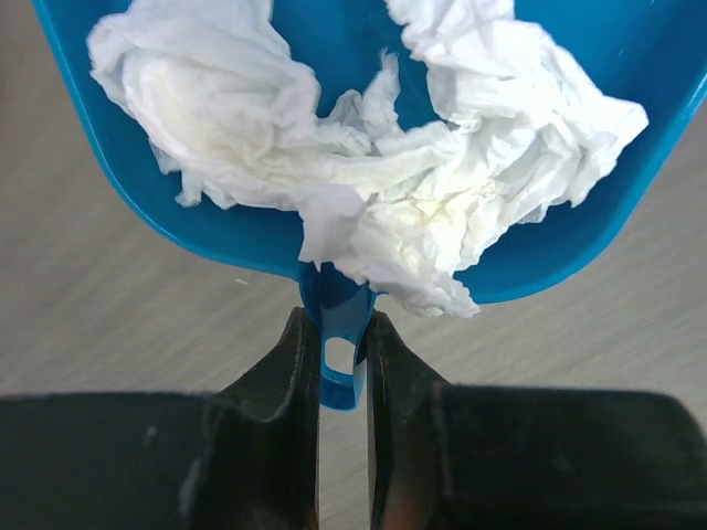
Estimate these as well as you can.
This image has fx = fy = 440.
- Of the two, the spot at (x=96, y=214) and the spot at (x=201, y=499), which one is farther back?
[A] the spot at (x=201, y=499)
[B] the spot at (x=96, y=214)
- B
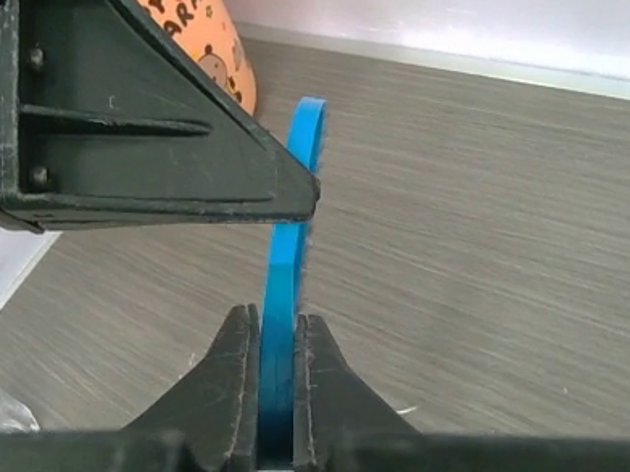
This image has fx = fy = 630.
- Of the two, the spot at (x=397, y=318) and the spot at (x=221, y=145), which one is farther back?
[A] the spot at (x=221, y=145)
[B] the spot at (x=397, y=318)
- B
